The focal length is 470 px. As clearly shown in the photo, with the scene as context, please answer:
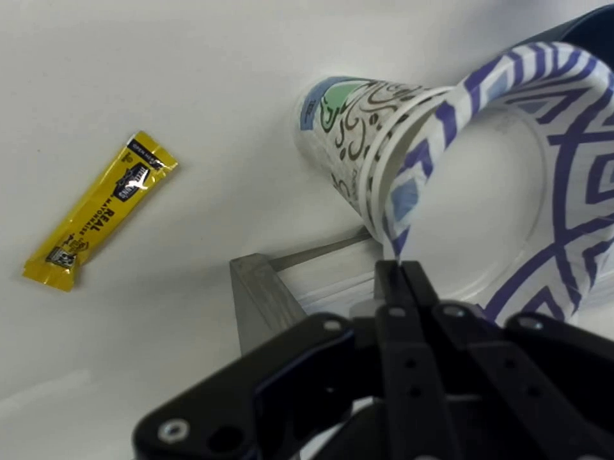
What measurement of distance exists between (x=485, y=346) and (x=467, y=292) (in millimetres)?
158

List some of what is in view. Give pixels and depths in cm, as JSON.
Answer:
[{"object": "white paper bowl", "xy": [492, 186], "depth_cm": 23.1}, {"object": "yellow mayonnaise packet", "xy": [102, 211], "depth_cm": 28.1}]

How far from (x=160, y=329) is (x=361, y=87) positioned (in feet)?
0.719

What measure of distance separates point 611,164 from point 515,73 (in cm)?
8.6

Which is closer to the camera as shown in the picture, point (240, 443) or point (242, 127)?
point (240, 443)

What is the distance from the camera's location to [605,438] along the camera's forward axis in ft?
0.244

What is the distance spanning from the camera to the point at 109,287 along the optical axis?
309 mm

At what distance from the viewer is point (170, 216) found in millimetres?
305

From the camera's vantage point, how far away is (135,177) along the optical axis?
0.282 meters

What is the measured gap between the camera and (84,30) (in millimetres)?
241

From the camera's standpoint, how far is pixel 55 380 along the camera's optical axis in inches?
12.71

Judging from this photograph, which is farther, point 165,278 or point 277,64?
point 165,278

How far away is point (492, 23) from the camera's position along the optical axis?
345 millimetres

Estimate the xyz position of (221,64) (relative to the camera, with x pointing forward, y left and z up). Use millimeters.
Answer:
(276, 50, 97)

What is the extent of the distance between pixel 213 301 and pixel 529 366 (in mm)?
281

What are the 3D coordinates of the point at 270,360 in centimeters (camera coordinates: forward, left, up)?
(10.5, 0.8, -2.9)

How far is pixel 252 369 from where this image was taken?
0.336 feet

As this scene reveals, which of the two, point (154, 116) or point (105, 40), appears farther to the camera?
point (154, 116)
